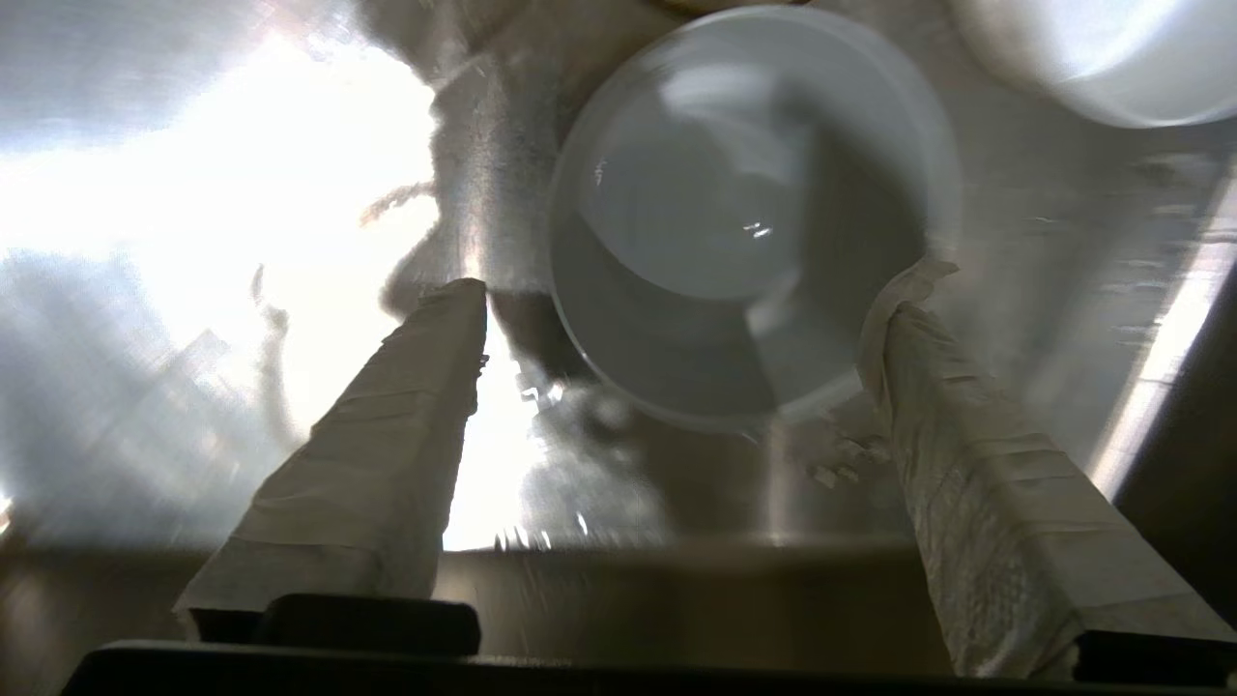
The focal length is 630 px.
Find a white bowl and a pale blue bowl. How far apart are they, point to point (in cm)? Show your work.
White bowl: pixel (1111, 48), depth ≈ 22.8 cm
Pale blue bowl: pixel (744, 213), depth ≈ 23.2 cm
Difference across the image ≈ 14.8 cm
Depth difference = 23.2 − 22.8 = 0.4 cm
Total distance = √(difference across the image² + depth difference²) = √(14.8² + 0.4²) = 14.8 cm
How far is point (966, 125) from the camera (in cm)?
23.4
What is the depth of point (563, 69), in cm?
20.4
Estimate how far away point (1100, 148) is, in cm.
24.4
